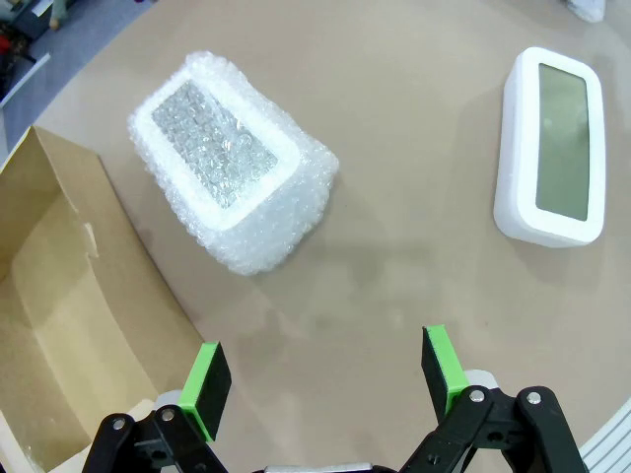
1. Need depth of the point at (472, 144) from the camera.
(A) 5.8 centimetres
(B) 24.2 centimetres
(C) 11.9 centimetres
(B)
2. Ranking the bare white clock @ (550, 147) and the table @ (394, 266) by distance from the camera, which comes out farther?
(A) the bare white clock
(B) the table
(B)
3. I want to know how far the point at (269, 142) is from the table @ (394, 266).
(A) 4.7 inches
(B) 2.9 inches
(A)
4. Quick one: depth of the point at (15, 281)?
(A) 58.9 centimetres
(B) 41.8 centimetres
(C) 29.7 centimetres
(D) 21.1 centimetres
(C)
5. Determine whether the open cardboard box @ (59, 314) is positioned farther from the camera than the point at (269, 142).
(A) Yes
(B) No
(A)
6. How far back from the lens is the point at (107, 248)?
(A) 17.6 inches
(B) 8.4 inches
(B)
